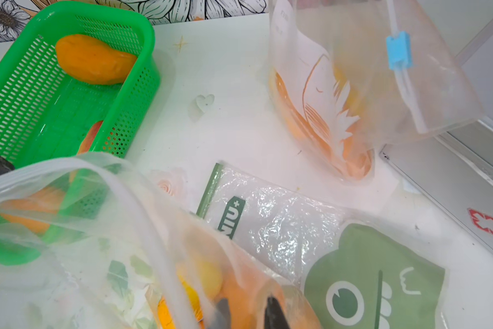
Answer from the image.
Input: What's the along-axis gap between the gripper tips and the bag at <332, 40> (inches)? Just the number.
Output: 7
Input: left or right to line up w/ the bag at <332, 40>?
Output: right
